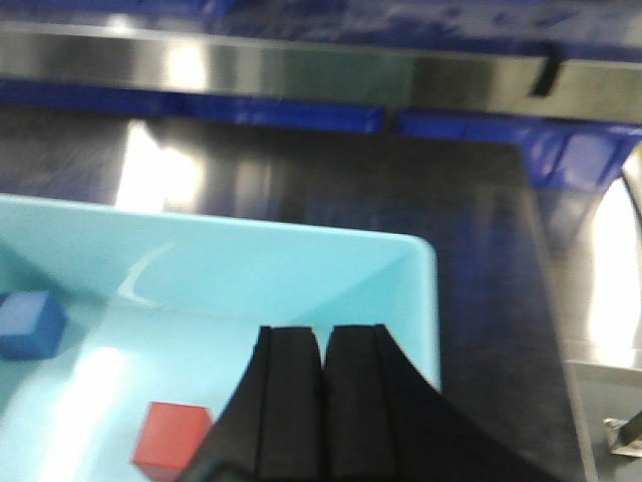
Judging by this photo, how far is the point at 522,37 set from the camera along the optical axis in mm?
526

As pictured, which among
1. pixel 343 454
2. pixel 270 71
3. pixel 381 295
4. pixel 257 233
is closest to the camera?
pixel 343 454

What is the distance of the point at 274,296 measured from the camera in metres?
0.36

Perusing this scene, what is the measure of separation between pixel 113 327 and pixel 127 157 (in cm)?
22.6

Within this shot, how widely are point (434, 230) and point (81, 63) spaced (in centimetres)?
39.6

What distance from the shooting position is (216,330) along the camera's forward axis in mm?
372

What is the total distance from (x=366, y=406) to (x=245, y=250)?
250 millimetres

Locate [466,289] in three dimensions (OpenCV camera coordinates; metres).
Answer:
(0.121, 0.054, 0.406)

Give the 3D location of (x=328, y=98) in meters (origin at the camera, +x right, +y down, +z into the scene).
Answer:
(0.009, -0.127, 0.505)

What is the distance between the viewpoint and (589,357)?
83.3cm

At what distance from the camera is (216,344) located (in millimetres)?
364

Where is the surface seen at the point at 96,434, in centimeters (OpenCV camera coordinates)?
(-14.3, 13.5, 31.9)

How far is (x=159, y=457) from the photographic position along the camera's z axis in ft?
0.92

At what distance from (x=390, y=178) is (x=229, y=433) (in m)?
0.45

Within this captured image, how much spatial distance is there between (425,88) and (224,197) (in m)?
0.22

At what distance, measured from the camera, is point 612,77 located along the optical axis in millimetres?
450

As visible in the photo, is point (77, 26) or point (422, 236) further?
point (77, 26)

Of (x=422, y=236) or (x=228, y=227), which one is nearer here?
(x=228, y=227)

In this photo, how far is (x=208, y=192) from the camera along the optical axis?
49.7 cm

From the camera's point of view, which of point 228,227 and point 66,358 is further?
point 66,358

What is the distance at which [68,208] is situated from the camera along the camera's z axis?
0.33 metres

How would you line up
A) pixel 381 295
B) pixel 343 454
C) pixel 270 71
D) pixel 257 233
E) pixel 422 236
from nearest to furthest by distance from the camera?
pixel 343 454 → pixel 257 233 → pixel 381 295 → pixel 422 236 → pixel 270 71

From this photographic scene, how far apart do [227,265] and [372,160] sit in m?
0.25
